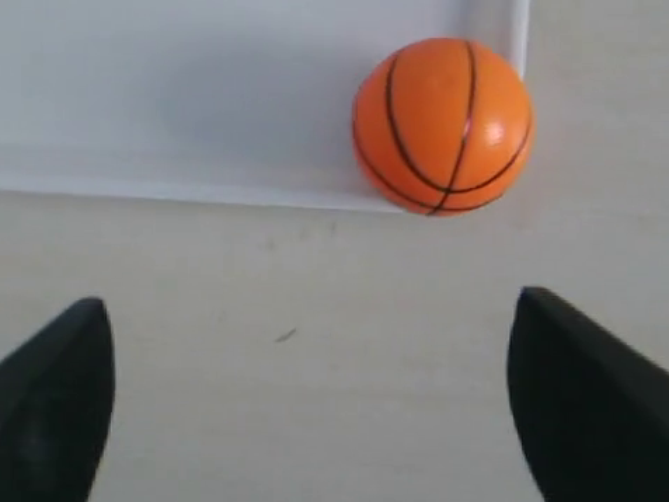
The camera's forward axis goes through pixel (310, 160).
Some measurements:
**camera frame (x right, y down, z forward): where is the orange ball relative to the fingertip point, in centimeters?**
(3.8, -4.3, 8.8)

